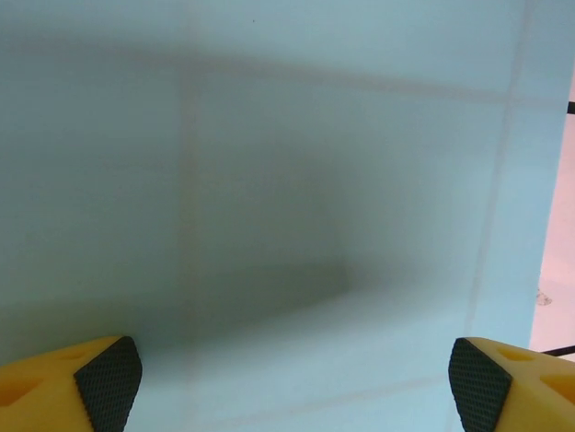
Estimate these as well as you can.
distance camera to the spot at pixel (426, 340): 12.7 cm.
d(the spot at pixel (70, 317), the sheet at (271, 182)): 5.9 cm.
depth order the spot at pixel (70, 317) vs the spot at pixel (523, 24) - farther: The spot at pixel (523, 24).
sensor-to-sheet at (271, 182) distance: 9.5 cm.
camera depth of the spot at pixel (217, 214): 9.3 cm.
estimated depth of the spot at pixel (232, 285): 9.8 cm.
